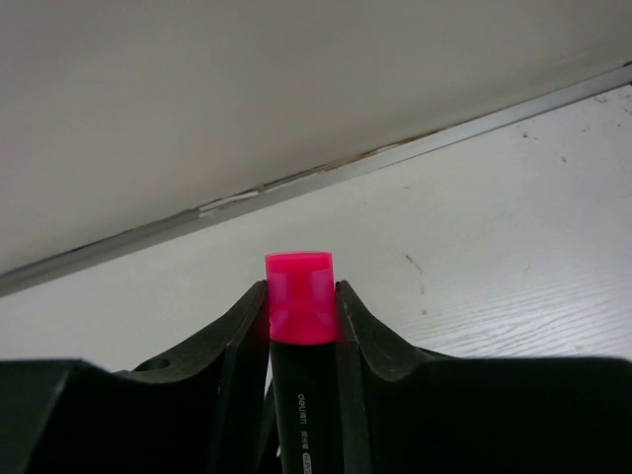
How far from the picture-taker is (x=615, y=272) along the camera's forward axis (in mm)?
311

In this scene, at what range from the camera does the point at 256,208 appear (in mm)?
465

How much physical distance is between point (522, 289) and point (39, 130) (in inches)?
18.56

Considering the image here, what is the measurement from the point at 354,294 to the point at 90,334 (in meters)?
0.432

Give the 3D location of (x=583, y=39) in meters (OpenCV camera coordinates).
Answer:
(0.269, -0.202, 0.391)

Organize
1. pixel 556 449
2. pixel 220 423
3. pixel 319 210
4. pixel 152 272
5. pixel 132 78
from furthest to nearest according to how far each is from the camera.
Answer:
pixel 152 272 > pixel 319 210 > pixel 132 78 > pixel 220 423 > pixel 556 449

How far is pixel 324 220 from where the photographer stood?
423 millimetres

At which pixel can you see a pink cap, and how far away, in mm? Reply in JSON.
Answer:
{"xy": [300, 281], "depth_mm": 135}

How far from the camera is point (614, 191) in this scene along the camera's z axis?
34.2 centimetres

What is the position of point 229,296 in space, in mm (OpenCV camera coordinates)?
(-94, 60, 414)

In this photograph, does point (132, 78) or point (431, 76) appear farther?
point (431, 76)

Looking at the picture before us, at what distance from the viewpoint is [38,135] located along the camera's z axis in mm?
382

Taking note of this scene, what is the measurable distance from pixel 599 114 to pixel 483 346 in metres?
0.264

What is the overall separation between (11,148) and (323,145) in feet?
1.056

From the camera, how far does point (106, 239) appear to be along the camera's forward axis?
0.519 m

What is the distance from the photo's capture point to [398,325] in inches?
13.56

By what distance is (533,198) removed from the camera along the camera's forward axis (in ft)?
1.183

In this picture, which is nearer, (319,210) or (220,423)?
(220,423)
